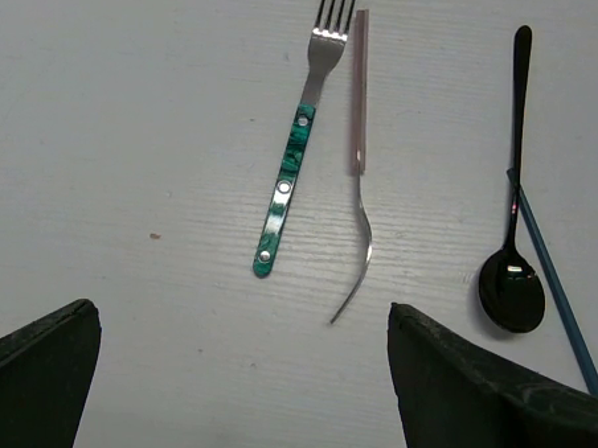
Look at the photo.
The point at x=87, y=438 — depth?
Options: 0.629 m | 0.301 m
0.301 m
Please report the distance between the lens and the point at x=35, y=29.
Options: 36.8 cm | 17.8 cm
36.8 cm
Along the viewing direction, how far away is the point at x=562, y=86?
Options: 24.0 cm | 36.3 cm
36.3 cm
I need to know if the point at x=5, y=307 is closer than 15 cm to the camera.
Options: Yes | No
No
